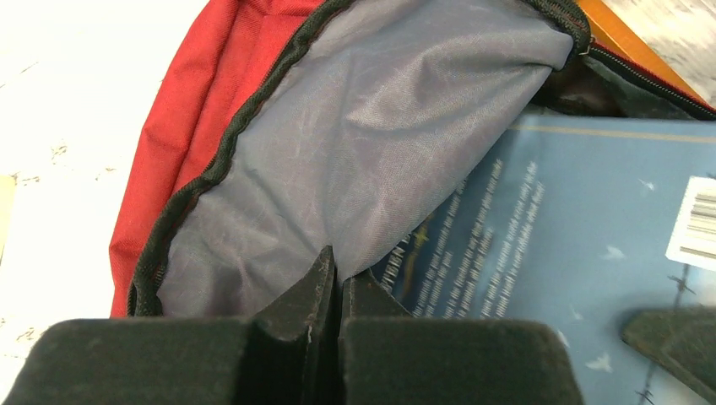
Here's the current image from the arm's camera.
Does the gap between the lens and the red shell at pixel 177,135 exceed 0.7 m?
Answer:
Nope.
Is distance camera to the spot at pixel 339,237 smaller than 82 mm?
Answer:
Nope.
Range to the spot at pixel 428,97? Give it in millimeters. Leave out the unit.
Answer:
140
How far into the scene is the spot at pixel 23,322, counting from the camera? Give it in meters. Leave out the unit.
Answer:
0.340
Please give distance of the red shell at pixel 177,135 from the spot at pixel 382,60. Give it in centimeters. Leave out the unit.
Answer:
20.9
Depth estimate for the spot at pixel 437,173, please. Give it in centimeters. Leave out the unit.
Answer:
12.9
